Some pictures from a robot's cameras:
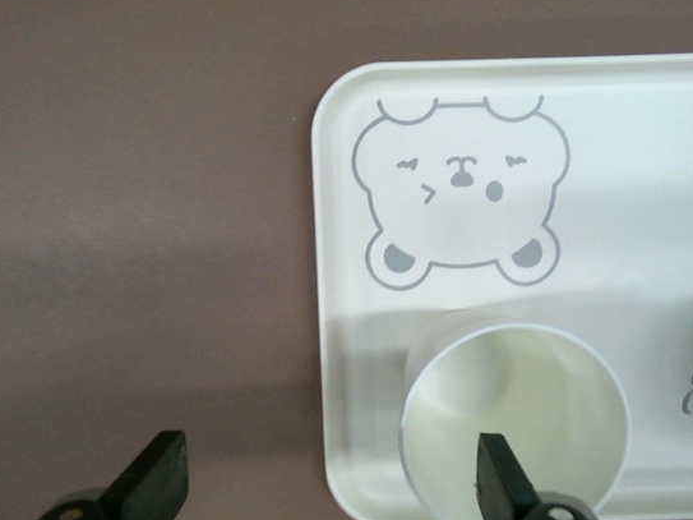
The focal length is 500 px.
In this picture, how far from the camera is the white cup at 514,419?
23.8 cm
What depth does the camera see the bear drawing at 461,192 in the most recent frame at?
23.6 cm
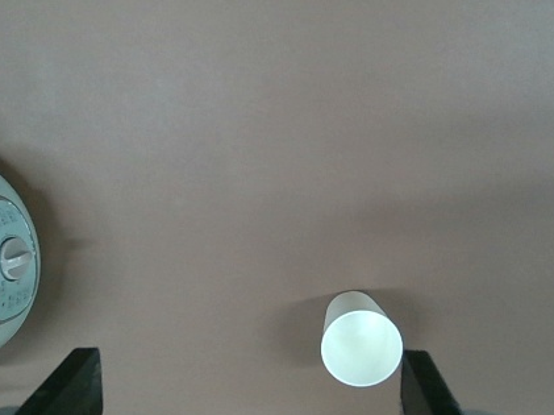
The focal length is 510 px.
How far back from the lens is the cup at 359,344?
48.6 cm
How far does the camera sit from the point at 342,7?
51.0 cm
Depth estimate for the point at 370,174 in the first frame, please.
23.6 cm
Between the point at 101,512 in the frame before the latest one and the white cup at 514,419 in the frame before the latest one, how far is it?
19.0 cm
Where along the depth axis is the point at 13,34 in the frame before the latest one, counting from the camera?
24.1 cm
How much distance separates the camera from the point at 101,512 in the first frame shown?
10.8 cm
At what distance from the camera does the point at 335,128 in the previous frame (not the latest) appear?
23.4 cm
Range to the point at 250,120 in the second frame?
53.6 cm
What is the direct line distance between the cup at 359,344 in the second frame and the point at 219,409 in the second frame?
21.1 cm
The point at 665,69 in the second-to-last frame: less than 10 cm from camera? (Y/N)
N
